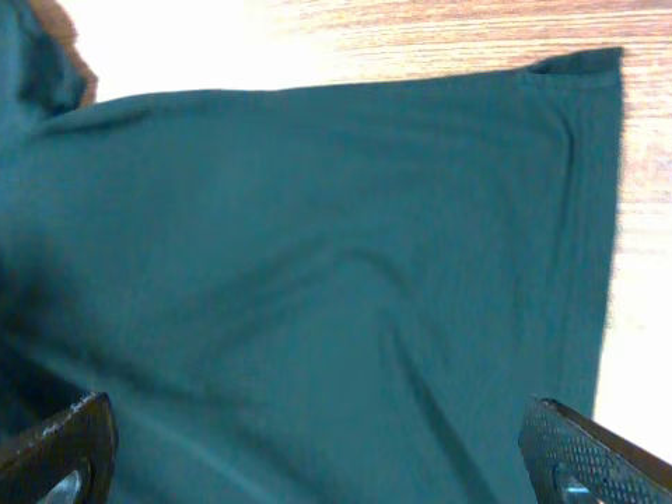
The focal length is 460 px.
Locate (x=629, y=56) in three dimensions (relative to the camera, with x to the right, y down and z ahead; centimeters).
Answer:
(15.1, -10.1, 23.4)

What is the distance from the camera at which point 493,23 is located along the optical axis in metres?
0.253

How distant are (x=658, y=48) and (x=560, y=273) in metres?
0.123

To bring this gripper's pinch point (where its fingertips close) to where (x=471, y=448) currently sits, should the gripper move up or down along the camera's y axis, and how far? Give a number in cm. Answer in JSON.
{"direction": "down", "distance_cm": 8.0}

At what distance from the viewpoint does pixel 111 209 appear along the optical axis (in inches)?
13.21

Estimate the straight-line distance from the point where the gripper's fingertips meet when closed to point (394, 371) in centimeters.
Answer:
18.8

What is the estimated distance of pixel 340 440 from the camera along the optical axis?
28.7cm

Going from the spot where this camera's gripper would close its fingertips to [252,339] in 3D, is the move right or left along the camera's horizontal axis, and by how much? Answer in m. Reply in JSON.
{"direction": "left", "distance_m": 0.054}

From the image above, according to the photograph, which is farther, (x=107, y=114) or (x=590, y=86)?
(x=107, y=114)

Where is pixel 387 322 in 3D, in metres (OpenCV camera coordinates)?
(0.031, 0.043, 0.276)

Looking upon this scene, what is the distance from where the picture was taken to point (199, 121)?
0.310 meters

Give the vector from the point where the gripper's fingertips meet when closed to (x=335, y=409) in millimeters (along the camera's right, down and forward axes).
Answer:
(1, 65, 193)

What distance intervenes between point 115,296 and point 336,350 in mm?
175

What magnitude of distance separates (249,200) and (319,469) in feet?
0.593

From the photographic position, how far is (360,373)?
0.925ft

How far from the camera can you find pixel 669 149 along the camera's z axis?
23.0cm

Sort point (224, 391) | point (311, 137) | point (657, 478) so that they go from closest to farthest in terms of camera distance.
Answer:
point (657, 478) → point (311, 137) → point (224, 391)

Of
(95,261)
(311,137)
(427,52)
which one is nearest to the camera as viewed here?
(427,52)

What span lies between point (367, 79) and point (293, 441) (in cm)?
23.5

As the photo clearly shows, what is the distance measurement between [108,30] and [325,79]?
179 millimetres

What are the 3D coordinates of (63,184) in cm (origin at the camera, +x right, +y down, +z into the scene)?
(-21.3, -5.3, 34.9)

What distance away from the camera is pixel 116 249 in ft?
1.098

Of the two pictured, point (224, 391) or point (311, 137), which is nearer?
point (311, 137)

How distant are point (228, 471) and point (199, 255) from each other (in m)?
0.151

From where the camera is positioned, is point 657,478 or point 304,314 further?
point 304,314

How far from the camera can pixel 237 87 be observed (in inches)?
11.88

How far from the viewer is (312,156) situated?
0.939 ft
